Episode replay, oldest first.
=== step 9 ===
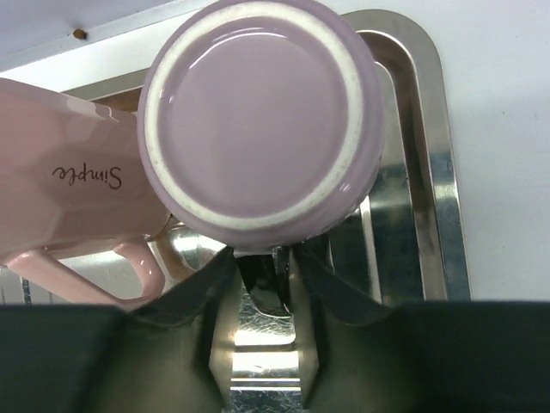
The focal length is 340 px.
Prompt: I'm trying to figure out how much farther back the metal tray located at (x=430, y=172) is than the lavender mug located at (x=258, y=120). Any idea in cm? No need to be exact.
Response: 6 cm

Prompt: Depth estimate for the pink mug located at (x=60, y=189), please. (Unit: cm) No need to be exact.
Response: 13 cm

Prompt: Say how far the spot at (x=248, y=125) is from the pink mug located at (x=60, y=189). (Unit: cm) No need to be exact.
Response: 8 cm

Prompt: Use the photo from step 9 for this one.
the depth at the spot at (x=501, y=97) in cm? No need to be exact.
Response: 16 cm

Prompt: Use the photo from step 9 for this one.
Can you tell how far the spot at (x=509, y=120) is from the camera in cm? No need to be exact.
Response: 16 cm

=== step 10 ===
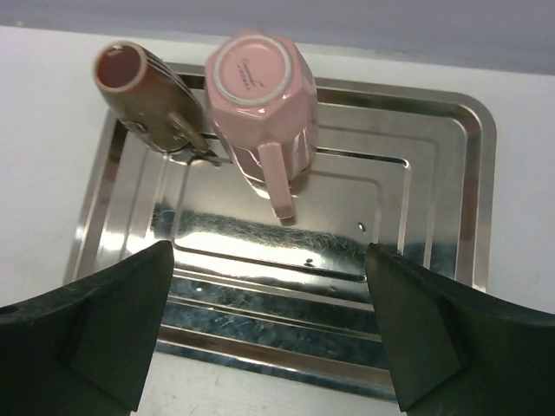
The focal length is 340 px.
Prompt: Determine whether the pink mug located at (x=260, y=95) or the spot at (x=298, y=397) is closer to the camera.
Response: the pink mug located at (x=260, y=95)

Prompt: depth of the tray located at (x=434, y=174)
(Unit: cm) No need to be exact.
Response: 29 cm

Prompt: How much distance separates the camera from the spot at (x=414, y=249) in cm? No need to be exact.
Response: 28 cm

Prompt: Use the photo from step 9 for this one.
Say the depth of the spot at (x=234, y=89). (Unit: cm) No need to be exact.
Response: 11 cm

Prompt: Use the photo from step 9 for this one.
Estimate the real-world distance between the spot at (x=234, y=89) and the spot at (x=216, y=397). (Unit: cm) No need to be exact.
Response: 9 cm

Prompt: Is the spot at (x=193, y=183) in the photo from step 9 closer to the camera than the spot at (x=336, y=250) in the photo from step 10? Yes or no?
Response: yes

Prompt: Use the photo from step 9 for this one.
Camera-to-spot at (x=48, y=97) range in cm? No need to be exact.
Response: 13 cm

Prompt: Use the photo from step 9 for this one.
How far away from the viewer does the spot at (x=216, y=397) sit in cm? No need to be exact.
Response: 8 cm

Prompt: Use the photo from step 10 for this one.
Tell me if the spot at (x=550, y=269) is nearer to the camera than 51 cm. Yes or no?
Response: yes

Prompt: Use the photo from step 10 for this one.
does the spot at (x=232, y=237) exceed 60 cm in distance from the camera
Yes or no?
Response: no

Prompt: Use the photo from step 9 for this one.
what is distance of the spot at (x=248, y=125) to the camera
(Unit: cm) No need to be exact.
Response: 11 cm

